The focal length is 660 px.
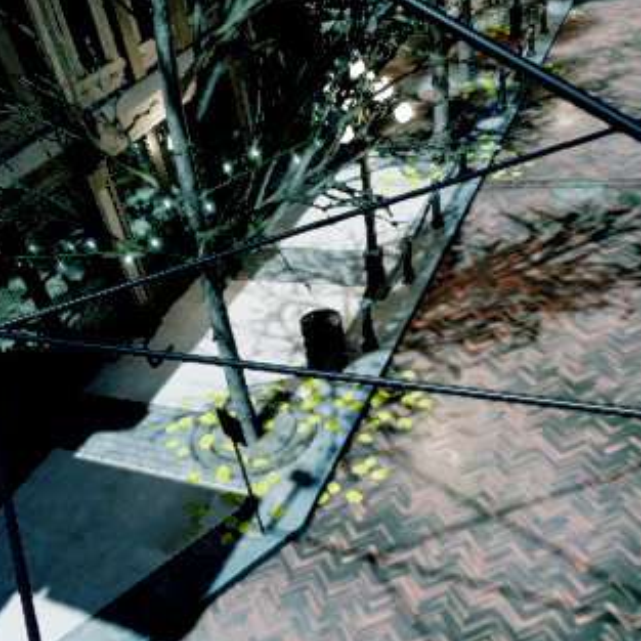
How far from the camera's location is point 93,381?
11014mm

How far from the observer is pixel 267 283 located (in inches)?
507

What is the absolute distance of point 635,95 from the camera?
17697 millimetres

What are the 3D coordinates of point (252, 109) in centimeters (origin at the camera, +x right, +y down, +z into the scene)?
(-153, -427, 1490)

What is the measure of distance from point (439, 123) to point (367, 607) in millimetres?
11422

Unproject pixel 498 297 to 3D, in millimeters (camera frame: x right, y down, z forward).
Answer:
(2867, -249, 11502)

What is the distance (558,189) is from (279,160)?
701cm

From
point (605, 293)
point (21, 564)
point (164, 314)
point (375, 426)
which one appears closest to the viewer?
point (21, 564)

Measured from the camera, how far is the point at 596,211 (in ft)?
43.8

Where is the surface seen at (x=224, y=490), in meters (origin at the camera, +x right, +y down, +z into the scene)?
(-1.30, 2.29, 8.42)

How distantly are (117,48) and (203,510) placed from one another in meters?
7.50

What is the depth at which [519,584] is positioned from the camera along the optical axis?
6878mm

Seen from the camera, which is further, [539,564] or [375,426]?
[375,426]

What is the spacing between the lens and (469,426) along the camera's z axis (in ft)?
29.6

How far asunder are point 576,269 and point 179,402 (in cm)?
696

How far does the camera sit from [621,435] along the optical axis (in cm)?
853

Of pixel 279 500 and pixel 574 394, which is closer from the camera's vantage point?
pixel 279 500

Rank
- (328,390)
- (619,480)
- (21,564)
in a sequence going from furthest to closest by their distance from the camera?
(328,390) > (619,480) > (21,564)

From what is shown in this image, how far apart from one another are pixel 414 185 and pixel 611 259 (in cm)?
473

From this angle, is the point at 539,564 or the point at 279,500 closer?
the point at 539,564

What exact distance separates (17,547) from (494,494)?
7155 millimetres

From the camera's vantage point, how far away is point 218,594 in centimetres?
713

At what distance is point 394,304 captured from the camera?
38.0ft
